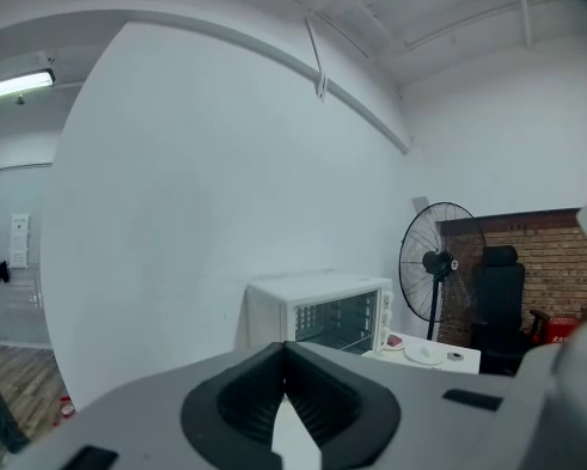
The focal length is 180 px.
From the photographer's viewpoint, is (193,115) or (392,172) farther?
(392,172)

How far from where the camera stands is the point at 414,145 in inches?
65.00

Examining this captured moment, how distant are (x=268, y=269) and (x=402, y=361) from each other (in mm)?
561

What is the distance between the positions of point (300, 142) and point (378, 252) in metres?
0.782

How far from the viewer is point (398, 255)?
1.277 metres

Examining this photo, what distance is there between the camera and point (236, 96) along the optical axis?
1.956 feet

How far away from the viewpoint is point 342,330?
64.7 centimetres

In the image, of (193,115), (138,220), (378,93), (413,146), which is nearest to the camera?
(138,220)

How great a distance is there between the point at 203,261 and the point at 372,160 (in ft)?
3.901

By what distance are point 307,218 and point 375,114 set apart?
3.701 ft

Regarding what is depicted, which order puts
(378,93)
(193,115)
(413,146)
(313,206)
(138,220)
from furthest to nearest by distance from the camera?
(413,146), (378,93), (313,206), (193,115), (138,220)

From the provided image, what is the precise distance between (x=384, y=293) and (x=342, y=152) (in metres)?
0.758

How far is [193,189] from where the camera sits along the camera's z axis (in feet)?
1.603

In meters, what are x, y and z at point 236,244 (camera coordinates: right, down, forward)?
(-0.182, 0.030, 0.554)

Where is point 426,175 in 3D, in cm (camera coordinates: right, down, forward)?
(130.9, -60.2, 155.5)

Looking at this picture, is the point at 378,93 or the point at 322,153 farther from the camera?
the point at 378,93

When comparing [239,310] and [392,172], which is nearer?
[239,310]

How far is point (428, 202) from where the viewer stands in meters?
1.503

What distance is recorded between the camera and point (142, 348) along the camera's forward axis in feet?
1.114

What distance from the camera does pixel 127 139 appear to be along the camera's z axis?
373 millimetres

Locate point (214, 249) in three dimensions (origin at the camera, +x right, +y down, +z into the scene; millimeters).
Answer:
(-238, 42, 513)

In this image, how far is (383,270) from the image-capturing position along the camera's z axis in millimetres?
1109

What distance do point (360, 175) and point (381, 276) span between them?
64.7cm
